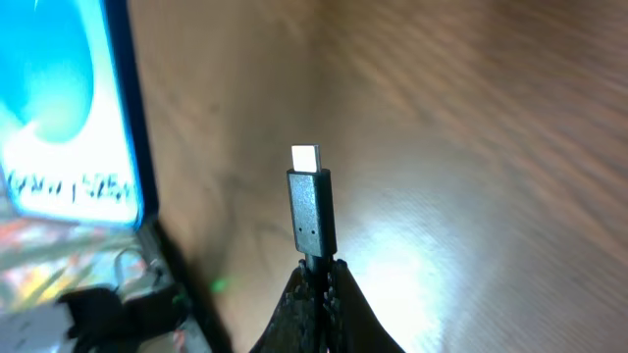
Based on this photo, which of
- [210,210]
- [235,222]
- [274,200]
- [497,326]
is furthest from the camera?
[210,210]

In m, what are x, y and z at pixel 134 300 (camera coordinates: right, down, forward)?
(-0.246, 0.176, 0.441)

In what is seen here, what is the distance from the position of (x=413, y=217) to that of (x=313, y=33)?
0.227m

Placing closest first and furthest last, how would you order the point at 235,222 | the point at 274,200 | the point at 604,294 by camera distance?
the point at 604,294, the point at 274,200, the point at 235,222

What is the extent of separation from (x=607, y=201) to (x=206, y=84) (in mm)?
474

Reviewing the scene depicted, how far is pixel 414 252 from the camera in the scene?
282 mm

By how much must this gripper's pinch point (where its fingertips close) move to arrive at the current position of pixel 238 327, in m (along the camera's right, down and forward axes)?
(-0.097, 0.170, 0.329)

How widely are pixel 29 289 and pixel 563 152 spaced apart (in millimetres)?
1395

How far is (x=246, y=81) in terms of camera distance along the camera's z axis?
425 millimetres

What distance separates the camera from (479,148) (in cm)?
25.1

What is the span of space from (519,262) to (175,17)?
1.970ft

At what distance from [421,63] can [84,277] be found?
1.323m

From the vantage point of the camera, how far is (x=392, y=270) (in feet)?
0.964

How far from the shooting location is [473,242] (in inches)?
9.93

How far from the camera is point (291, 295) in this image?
0.074 meters

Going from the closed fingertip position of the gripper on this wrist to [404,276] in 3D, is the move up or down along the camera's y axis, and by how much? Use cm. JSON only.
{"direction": "down", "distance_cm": 5.7}

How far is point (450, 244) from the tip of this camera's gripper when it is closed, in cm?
20.5

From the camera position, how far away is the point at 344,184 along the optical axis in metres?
0.327

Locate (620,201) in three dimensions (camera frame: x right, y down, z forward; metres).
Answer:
(0.197, 0.017, 0.201)

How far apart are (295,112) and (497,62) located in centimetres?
20.5

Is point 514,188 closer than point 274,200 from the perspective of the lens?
Yes

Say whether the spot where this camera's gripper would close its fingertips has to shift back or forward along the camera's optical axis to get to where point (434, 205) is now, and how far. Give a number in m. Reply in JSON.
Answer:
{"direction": "forward", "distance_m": 0.177}

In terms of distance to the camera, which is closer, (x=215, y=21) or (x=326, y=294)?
(x=326, y=294)

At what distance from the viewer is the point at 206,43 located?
1.590 ft

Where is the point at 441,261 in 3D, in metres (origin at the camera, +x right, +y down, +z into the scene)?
(0.109, 0.073, 0.267)

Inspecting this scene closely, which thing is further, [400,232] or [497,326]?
[400,232]

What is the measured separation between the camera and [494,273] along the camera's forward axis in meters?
0.243
